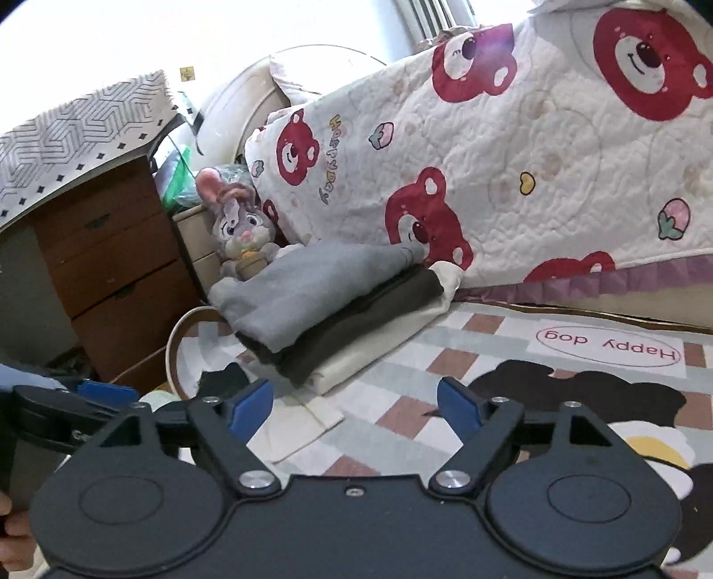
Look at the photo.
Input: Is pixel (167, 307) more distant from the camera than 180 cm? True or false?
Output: false
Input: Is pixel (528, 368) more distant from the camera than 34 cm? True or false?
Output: true
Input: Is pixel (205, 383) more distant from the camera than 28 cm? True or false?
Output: true
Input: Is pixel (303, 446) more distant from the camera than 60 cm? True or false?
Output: false
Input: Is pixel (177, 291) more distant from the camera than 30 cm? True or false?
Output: true
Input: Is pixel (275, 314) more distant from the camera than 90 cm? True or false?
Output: false
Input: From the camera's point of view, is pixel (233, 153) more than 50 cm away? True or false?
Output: true
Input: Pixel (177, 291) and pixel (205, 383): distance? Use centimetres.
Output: roughly 26.9 cm
